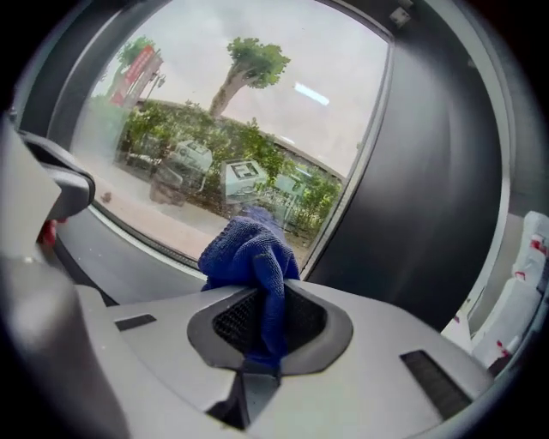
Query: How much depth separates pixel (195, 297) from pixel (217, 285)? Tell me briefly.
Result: Just about 28 millimeters.
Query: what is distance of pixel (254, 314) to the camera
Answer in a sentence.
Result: I'd say 84 millimeters.
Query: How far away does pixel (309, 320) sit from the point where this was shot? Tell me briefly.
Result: About 67 millimeters from the camera.
